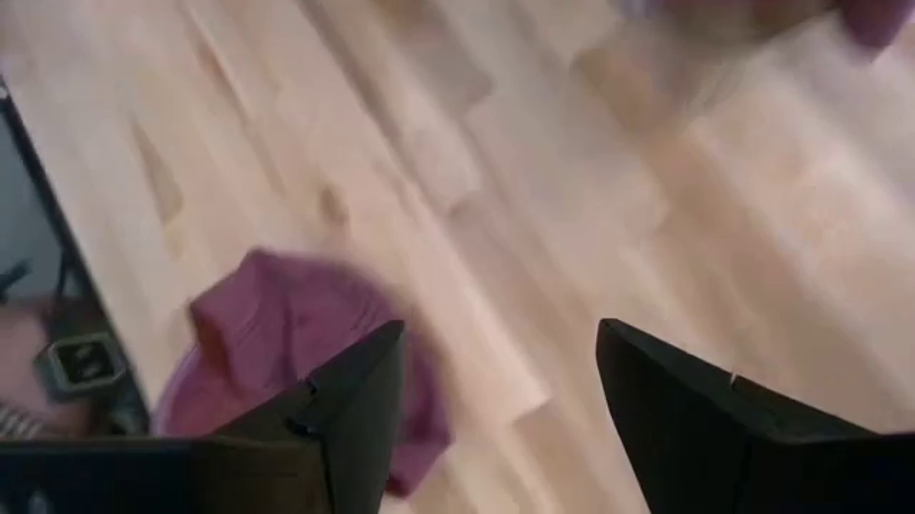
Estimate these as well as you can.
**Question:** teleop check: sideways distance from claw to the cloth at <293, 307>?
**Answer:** 13.5cm to the left to line up with the cloth at <293, 307>.

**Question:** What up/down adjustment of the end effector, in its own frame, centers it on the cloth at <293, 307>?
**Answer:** The gripper's vertical error to the cloth at <293, 307>, expressed in its own frame, is 9.5cm down.

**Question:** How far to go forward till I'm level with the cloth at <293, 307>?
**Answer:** Roughly 20.6cm.

